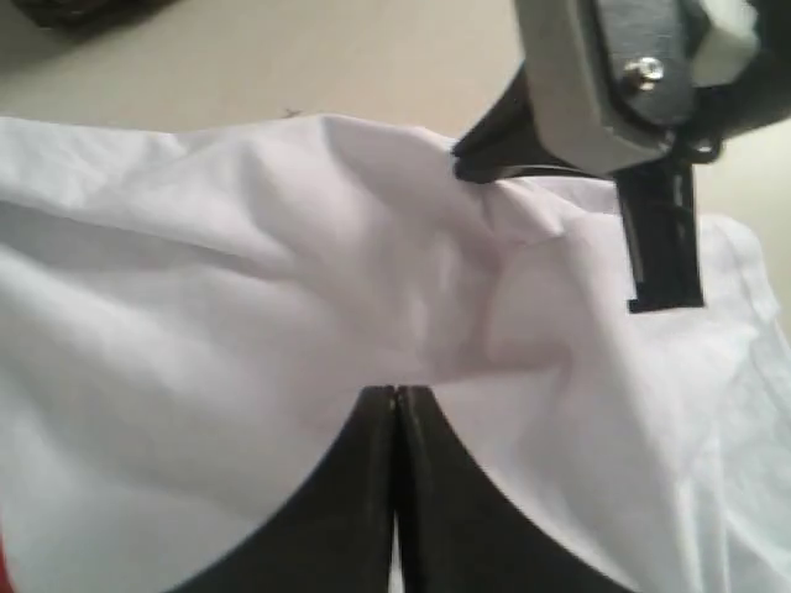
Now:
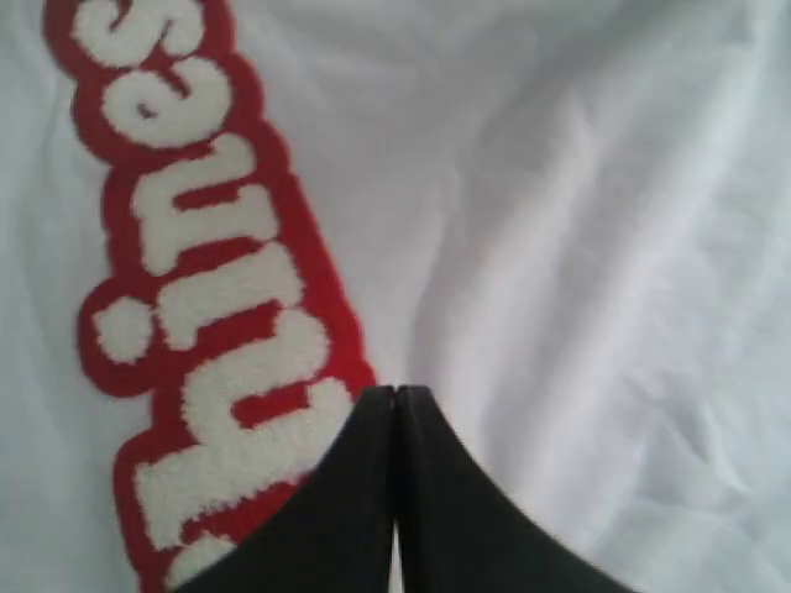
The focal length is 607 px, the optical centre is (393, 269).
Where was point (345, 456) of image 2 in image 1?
on the gripper
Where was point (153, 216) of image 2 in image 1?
out of view
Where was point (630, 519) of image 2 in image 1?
hidden
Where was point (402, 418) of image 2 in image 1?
on the gripper
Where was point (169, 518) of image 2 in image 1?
out of view
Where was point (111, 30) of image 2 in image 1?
out of view
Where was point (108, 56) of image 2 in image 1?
out of view
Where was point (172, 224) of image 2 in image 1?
out of view
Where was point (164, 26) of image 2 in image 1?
out of view
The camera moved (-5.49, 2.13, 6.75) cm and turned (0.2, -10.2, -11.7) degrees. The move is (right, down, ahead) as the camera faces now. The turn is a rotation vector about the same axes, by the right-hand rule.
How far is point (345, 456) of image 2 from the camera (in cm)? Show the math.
In image 1: it moves with the camera, so can't triangulate
Depth by eye ≈ 8.8 cm
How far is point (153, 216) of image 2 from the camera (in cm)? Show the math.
In image 1: out of view, so can't triangulate
Depth by eye ≈ 20.8 cm
